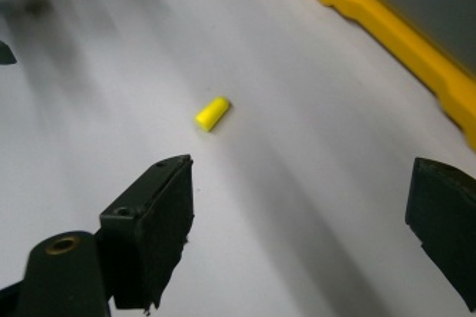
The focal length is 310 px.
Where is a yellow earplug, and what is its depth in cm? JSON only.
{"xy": [211, 115], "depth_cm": 19.9}
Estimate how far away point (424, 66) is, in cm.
18.4
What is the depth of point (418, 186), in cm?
9.3
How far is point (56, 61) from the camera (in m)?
0.25
